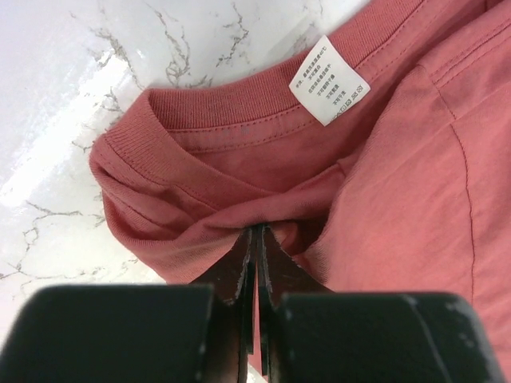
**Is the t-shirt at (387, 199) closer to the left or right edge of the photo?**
right

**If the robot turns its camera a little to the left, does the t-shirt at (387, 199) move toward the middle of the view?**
no

